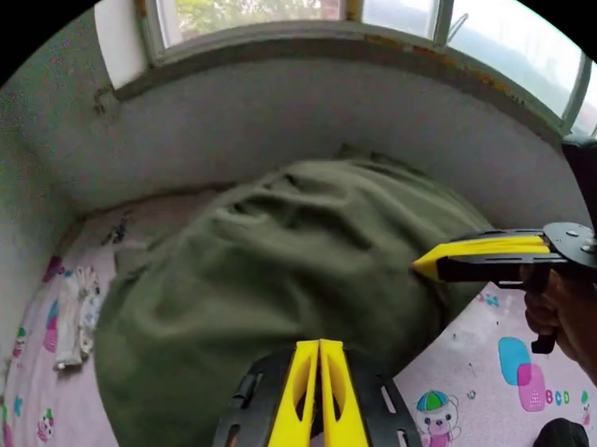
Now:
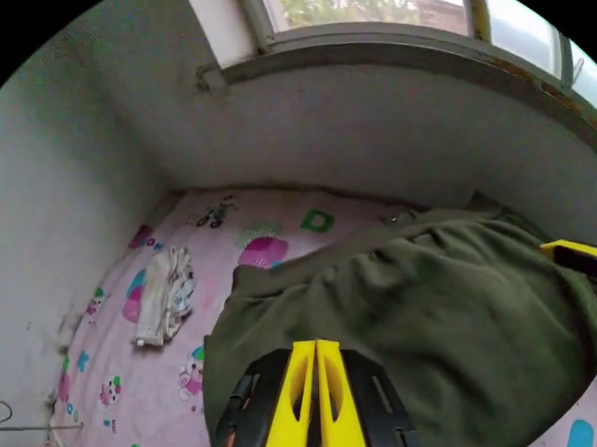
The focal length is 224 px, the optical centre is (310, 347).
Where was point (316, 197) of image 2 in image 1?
[207, 195]
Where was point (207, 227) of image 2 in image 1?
[110, 244]
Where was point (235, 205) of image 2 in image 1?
[133, 218]
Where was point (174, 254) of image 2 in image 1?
[81, 274]
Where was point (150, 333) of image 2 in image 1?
[67, 354]
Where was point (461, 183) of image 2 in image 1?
[337, 152]
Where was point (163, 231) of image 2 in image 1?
[72, 258]
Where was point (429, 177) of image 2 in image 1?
[307, 154]
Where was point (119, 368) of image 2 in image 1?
[49, 400]
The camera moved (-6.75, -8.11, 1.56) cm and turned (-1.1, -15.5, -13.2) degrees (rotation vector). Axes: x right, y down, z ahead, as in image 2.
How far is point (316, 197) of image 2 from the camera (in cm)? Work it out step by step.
Same point in image 1: (207, 195)
Lens distortion: too large to triangulate
Estimated depth ≈ 61.1 cm
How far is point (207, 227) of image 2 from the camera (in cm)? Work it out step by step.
Same point in image 1: (110, 244)
Lens distortion: too large to triangulate
Estimated depth ≈ 66.3 cm
